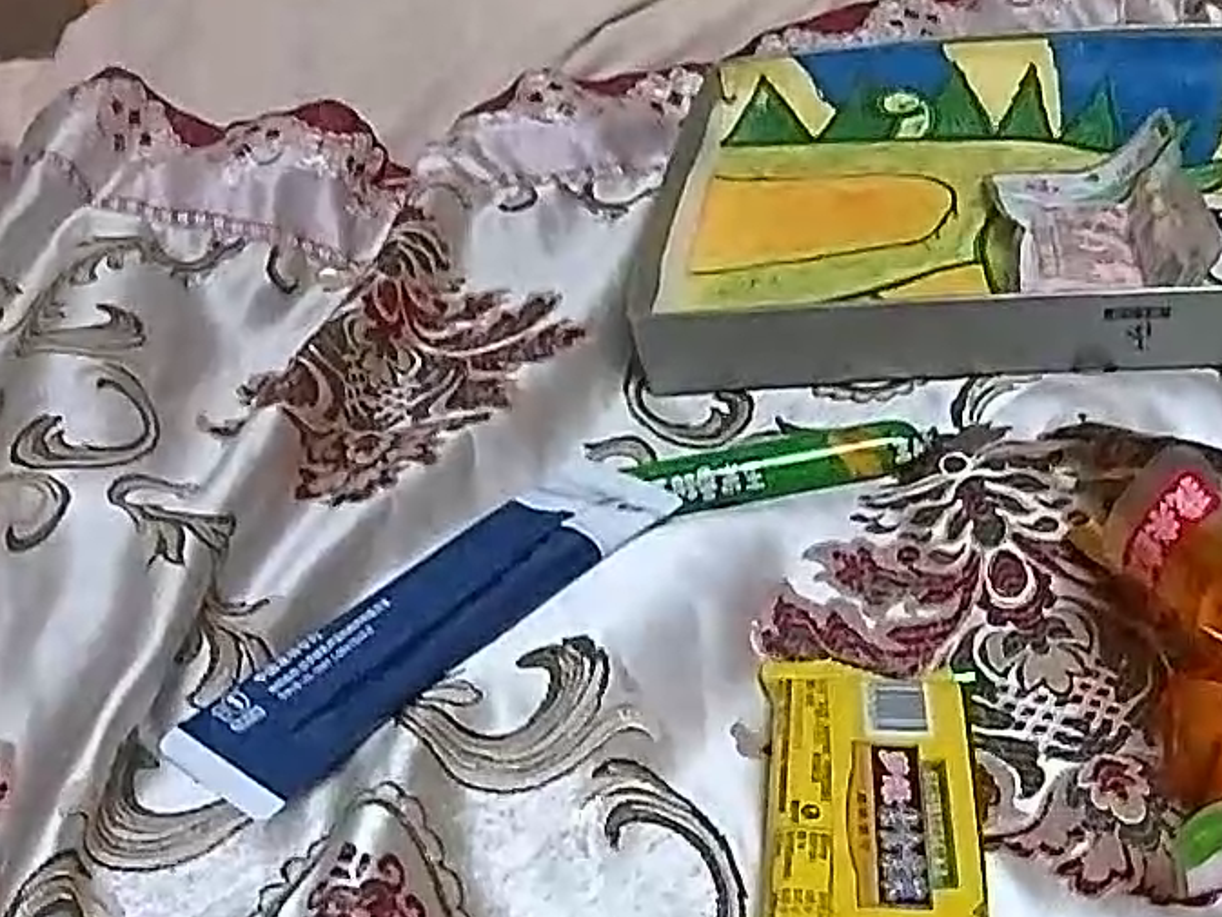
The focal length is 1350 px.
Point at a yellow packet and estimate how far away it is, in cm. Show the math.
Location: (868, 827)
Edge pixels: (765, 823), (981, 838)
Size in the image = sqrt((981 - 765)**2 + (838 - 823)**2) = 217 px
Real size ~ 5.1 cm
Depth = focal length * real size / size in the image = 1350 * 5.1 / 217 = 31.7 cm
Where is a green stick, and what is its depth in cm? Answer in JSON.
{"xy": [770, 467], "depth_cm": 42.5}
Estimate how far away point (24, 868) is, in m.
0.297
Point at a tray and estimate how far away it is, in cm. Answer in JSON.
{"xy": [1090, 340], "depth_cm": 42.6}
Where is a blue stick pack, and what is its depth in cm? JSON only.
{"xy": [391, 640], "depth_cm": 37.1}
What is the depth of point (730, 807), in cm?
32.9
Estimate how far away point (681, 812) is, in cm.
32.9
